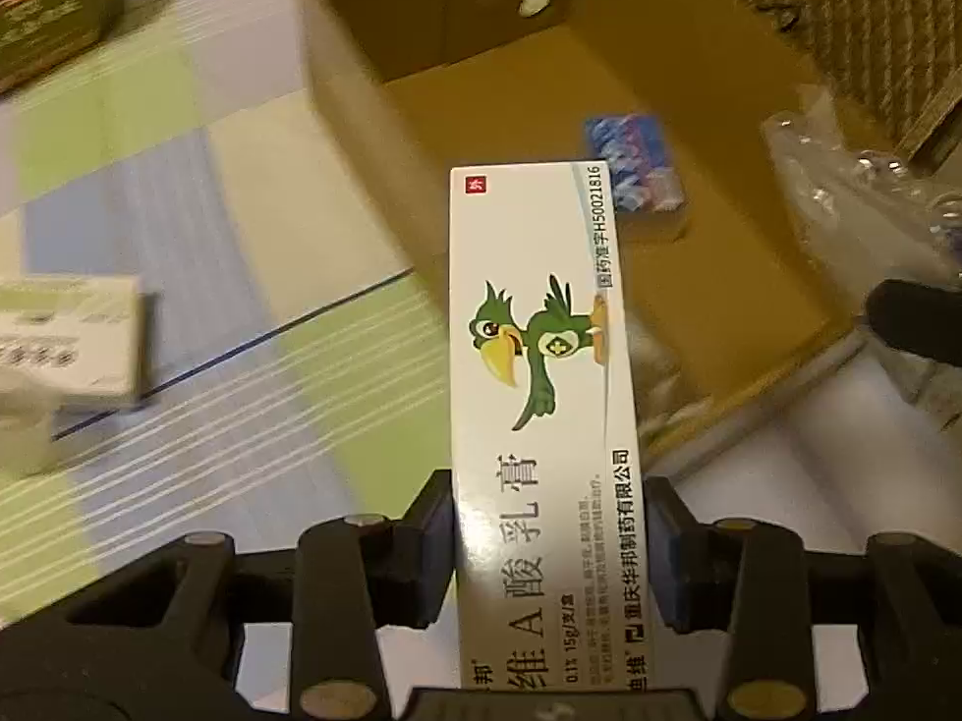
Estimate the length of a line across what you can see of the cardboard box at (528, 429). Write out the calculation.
Physical size ~ 3.6 cm
Opposite edges: (452, 433), (635, 424)
Size in the image = sqrt((635 - 452)**2 + (433 - 424)**2) = 183 px
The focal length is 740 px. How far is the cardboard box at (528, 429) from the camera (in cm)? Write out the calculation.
Depth = focal length * physical size / size in the image = 740 * 3.6 / 183 = 14.6 cm
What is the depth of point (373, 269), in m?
0.423
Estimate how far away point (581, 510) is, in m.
0.138
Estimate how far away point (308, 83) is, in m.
0.481
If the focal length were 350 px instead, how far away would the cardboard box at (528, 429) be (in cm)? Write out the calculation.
Depth = focal length * physical size / size in the image = 350 * 3.6 / 183 = 6.9 cm
